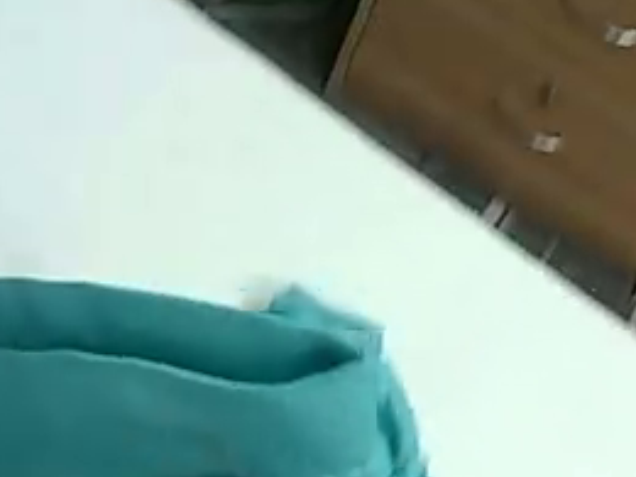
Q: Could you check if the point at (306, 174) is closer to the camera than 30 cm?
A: no
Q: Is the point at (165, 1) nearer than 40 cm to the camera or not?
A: no
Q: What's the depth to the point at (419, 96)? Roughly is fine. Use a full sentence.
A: By my estimate, the point at (419, 96) is 157 cm from the camera.
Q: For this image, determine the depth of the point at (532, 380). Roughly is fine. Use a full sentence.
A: From where the picture was taken, the point at (532, 380) is about 46 cm away.
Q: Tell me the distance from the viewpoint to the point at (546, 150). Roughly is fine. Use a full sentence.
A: Seen from the camera, the point at (546, 150) lies at a depth of 149 cm.
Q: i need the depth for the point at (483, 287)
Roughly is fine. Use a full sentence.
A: The distance between the camera and the point at (483, 287) comes out to 48 cm.
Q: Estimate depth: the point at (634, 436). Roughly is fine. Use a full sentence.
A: The scene depth at the point at (634, 436) is 46 cm.
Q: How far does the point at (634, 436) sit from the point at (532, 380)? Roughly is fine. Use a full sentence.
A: The distance from the point at (532, 380) to the point at (634, 436) is 5 cm.
